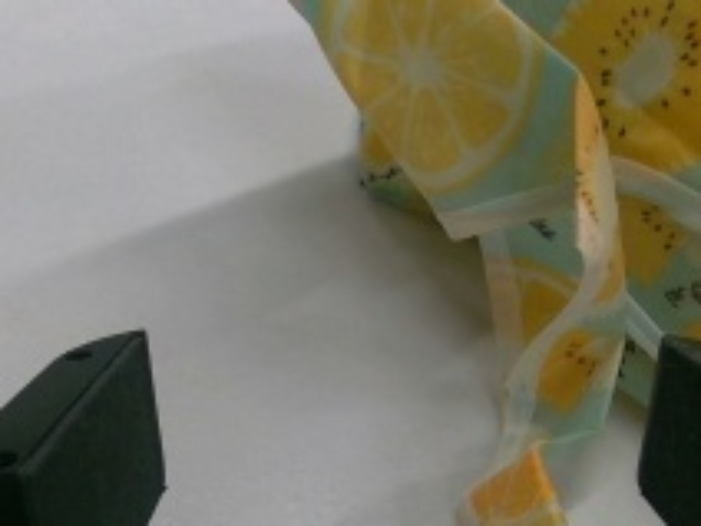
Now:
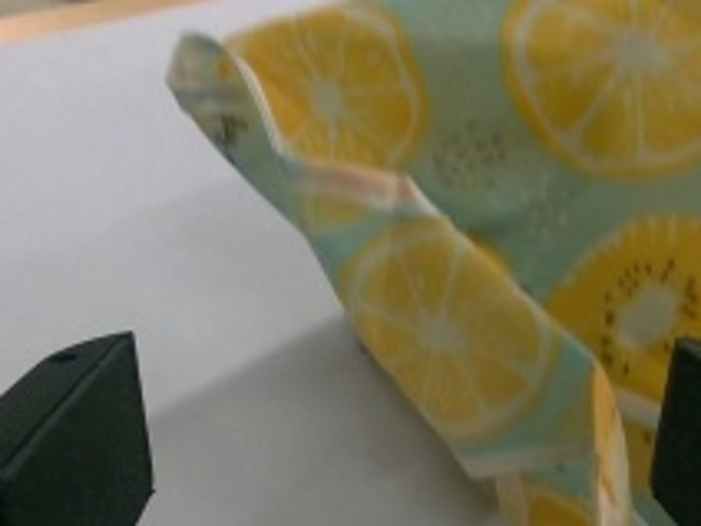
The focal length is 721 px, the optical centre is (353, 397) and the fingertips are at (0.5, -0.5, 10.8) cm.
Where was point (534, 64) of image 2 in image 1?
out of view
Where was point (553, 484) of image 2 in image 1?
[544, 264]
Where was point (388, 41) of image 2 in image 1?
out of view
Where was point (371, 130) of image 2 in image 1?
out of view
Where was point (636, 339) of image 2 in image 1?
[633, 98]
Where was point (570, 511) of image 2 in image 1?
[560, 292]
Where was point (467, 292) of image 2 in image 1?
[449, 14]
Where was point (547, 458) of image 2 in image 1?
[531, 206]
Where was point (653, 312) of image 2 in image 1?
[651, 65]
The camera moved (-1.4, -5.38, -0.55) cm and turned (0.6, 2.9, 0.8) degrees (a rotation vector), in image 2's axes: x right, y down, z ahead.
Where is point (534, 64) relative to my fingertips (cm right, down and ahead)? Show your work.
Match in image 1: out of view, so can't triangulate
Depth ≈ 15.8 cm
Right of the camera = (x − centre x) × depth / focal length = (534 − 353) × 15.8 / 721 = 4.0 cm
Down from the camera = (y − centre y) × depth / focal length = (64 − 397) × 15.8 / 721 = -7.3 cm
From the fingertips = (right, down, depth) − fingertips = (4.0, -7.3, 15.8) − (0.5, -0.5, 10.8) = (3.5, -6.8, 5.0) cm
Is that point where the fingertips would close? no
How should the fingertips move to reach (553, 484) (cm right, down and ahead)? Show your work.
Match in image 1: (544, 264)
Lens distortion: small
Without the rotation = (544, 264) rotated by (-0.6, -2.9, -0.8) degrees = (503, 271)
Shift in y = 271 − 484 = -213 px
Pixels from centre = 271 − 397 = -126 px
Depth = (focal length × move down − pixels from centre × move ahead) / shift = (721 × (-5.38) − (-126) × (-0.55)) / (-213) = (-3878.98 − 69.3) / (-213) = -3948.28 / (-213) = 18.5 cm
Right of the camera = (x − centre x) × depth / focal length = (553 − 353) × 18.5 / 721 = 5.1 cm
Down from the camera = (y − centre y) × depth / focal length = (484 − 397) × 18.5 / 721 = 2.2 cm
From the fingertips = (right, down, depth) − fingertips = (5.1, 2.2, 18.5) − (0.5, -0.5, 10.8) = (4.6, 2.7, 7.7) cm
Is that point where the fingertips would close? no
